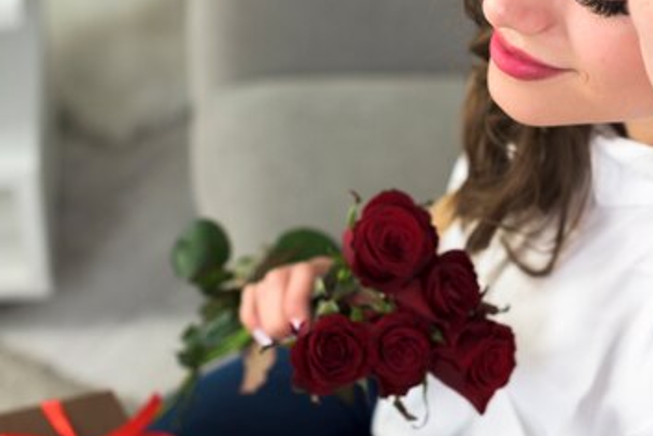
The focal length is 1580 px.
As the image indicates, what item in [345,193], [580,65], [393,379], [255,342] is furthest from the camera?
[345,193]

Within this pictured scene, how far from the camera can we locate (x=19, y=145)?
2172 mm

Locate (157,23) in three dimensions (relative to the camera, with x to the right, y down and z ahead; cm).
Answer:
(-30, -34, 279)

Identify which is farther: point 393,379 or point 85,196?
point 85,196

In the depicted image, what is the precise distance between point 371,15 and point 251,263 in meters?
0.67

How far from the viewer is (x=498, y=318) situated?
1252 mm

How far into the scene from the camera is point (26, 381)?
222 cm

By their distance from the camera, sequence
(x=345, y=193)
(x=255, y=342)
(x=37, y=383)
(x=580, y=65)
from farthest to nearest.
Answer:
(x=37, y=383), (x=345, y=193), (x=255, y=342), (x=580, y=65)

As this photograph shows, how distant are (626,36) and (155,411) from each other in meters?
0.65

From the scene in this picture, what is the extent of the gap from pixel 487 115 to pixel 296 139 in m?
0.66

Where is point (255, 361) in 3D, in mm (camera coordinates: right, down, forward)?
(-62, 124, 1371)

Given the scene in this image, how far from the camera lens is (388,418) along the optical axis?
1.35 meters

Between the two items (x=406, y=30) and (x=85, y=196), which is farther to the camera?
(x=85, y=196)

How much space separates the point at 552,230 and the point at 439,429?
7.8 inches

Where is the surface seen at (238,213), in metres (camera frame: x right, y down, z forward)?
(-0.10, -0.01, 1.81)

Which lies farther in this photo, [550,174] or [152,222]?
[152,222]

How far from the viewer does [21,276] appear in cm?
226

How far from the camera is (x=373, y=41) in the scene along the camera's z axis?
206 cm

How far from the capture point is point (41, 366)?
7.36 feet

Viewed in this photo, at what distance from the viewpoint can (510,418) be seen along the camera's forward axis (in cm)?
121

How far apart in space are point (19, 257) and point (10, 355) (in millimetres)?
142

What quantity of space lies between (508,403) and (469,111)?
236 millimetres

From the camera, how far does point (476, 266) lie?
1.28m
